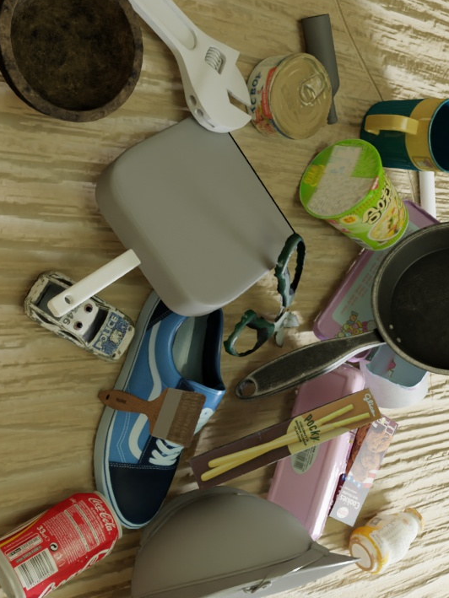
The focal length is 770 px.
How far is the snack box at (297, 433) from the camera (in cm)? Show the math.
Edges: (195, 475), (375, 402)
Actual size across the view: about 19.6 cm
Size in pixels = sqrt((375 - 195)^2 + (475 - 402)^2) = 194 px
Depth = focal length * actual size / size in pixels = 770 * 19.6 / 194 = 77.8 cm
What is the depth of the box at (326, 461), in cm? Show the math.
Edges: (349, 363), (301, 524)
Actual size across the view: about 19.6 cm
Size in pixels = sqrt((349 - 301)^2 + (524 - 363)^2) = 168 px
Depth = focal length * actual size / size in pixels = 770 * 19.6 / 168 = 89.8 cm
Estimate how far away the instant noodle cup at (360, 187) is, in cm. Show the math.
Edges: (329, 145), (381, 250)
Actual size across the view: about 13.1 cm
Size in pixels = sqrt((381 - 329)^2 + (250 - 145)^2) = 117 px
Depth = focal length * actual size / size in pixels = 770 * 13.1 / 117 = 86.2 cm
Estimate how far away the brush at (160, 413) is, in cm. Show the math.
Edges: (99, 391), (197, 422)
Actual size across the view: about 9.1 cm
Size in pixels = sqrt((197 - 99)^2 + (422 - 391)^2) = 103 px
Depth = focal length * actual size / size in pixels = 770 * 9.1 / 103 = 68.0 cm
